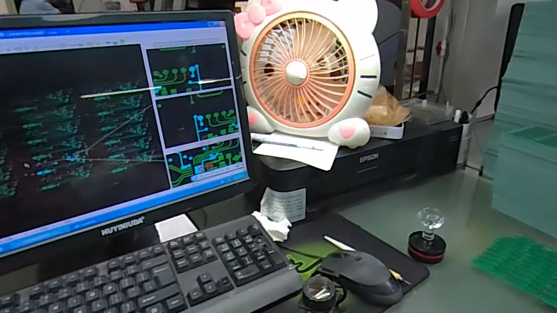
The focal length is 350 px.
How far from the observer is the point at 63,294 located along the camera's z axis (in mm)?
432

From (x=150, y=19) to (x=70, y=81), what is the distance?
13.6 centimetres

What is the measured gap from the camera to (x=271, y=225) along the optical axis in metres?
0.579

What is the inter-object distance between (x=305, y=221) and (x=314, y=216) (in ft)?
0.064

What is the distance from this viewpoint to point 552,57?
605mm

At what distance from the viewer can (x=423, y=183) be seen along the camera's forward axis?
0.740 meters

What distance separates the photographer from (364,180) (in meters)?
0.652

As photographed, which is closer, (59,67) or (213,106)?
(59,67)

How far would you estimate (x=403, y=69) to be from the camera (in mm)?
892

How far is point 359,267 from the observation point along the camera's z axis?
1.534 ft

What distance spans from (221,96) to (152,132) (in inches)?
4.66

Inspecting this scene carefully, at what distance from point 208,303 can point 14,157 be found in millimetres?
295

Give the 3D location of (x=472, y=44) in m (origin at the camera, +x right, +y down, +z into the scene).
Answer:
(0.931, -0.539, 1.617)

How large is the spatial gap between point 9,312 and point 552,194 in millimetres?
776

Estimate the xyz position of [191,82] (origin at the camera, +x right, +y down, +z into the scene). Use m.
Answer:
(-0.131, -0.111, 0.520)

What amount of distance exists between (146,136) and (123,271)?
0.602 ft

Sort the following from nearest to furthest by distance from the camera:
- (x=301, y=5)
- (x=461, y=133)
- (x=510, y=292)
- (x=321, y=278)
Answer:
1. (x=321, y=278)
2. (x=510, y=292)
3. (x=301, y=5)
4. (x=461, y=133)

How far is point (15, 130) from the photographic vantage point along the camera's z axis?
42.1 centimetres

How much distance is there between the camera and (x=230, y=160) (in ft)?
1.895

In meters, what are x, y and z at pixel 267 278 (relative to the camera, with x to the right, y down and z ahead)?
(-0.015, 0.162, 0.467)

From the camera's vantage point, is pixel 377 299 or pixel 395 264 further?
pixel 395 264

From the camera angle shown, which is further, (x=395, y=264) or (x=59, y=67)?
(x=395, y=264)

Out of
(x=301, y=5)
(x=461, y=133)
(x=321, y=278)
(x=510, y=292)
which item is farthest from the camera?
(x=461, y=133)
